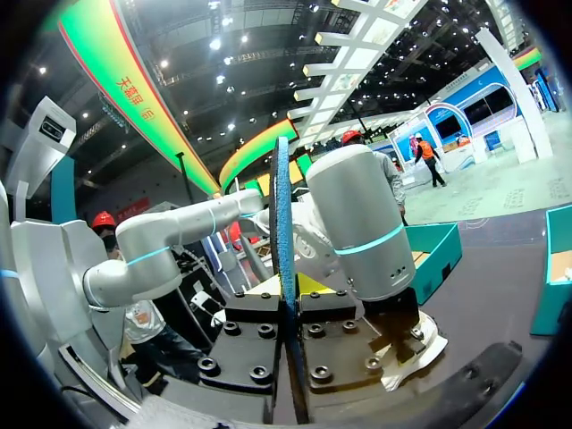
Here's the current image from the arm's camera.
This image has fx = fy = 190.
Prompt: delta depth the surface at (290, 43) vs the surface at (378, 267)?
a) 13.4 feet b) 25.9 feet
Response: a

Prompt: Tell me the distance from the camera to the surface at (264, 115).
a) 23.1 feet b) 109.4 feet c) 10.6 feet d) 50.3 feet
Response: a

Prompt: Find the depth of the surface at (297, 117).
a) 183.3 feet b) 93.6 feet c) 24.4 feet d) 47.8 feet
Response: c

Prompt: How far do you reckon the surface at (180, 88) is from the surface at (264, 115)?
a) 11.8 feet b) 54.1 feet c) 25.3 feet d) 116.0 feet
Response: a

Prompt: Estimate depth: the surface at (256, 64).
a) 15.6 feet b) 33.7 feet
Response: a

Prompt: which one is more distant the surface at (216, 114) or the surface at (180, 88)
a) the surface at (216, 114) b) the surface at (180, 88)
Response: a

